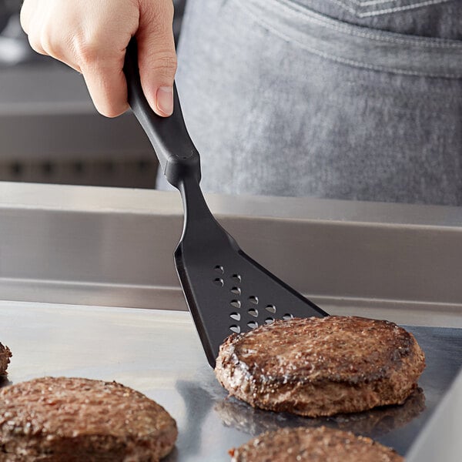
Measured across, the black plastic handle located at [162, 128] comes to 2.2 cm.
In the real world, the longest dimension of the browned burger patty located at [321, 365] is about 10.2 cm.
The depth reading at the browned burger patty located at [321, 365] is 62.0 cm.
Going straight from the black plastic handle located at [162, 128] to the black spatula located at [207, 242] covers 7.2 cm.
